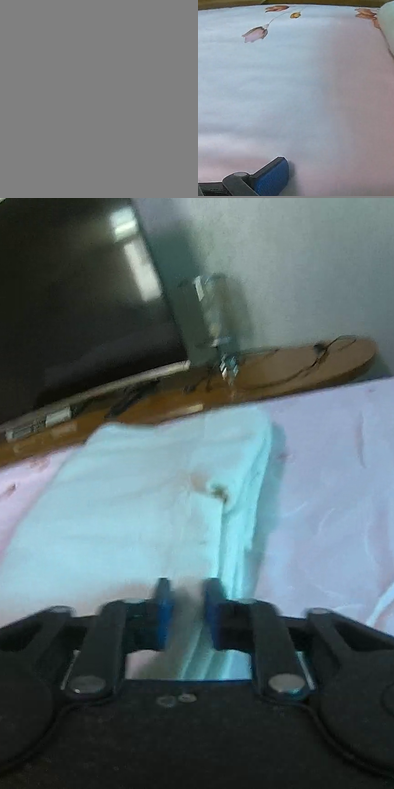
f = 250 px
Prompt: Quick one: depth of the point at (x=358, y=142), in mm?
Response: approximately 168 mm

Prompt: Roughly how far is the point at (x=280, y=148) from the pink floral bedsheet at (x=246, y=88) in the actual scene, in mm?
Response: approximately 72 mm

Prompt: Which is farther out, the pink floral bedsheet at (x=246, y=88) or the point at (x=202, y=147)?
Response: the pink floral bedsheet at (x=246, y=88)

